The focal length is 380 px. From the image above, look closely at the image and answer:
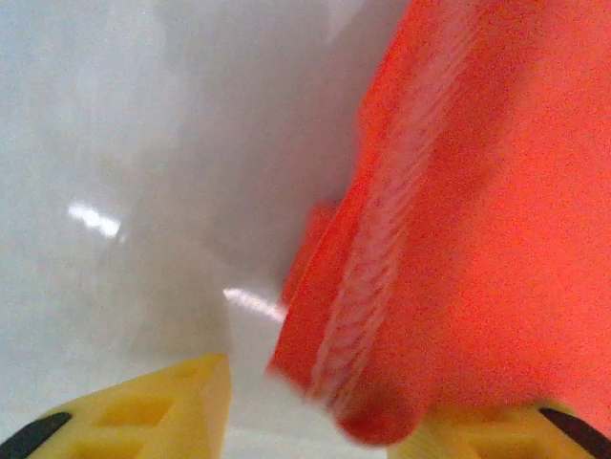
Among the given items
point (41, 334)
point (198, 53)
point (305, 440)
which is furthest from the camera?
point (305, 440)

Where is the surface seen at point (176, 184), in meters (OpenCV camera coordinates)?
(-0.025, -0.010, 0.077)

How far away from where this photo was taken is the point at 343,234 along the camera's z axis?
0.07 m

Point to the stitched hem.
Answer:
(381, 286)

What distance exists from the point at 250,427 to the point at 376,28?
108 millimetres

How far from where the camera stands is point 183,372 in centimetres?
7.9

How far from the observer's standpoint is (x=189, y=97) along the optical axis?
7.0 cm

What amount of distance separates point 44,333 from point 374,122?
3.49 inches

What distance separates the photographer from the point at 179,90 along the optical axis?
0.07 metres

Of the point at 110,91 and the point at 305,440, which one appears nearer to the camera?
the point at 110,91

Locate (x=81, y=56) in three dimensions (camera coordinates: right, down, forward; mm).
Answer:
(-39, -31, 65)

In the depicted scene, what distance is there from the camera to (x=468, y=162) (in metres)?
0.07

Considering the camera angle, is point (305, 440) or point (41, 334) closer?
point (41, 334)

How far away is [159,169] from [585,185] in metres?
0.09

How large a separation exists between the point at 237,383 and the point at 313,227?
0.05 metres

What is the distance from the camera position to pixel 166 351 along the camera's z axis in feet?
0.31

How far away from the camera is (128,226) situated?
79 millimetres

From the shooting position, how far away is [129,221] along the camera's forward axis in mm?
79
